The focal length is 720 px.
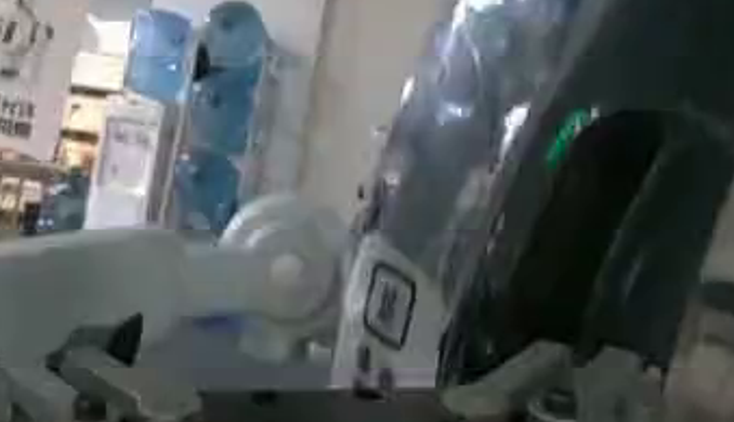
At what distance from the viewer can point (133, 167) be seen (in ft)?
5.802

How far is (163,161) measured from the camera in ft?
5.857

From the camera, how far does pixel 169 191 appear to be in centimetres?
179.3

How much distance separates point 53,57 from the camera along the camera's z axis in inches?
70.36

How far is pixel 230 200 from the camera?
1778 mm

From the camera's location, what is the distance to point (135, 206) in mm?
1762

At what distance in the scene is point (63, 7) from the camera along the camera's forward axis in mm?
1794

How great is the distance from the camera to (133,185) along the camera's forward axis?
5.795ft
